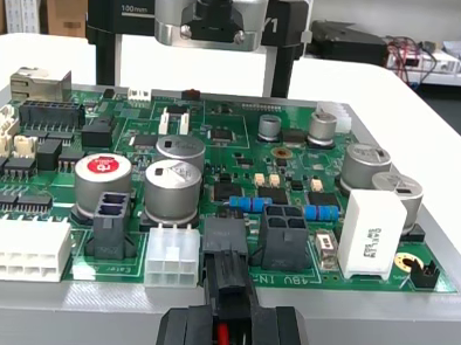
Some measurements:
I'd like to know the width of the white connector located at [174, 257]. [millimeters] 15 millimeters.
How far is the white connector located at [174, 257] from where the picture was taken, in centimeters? 12.7 centimeters.
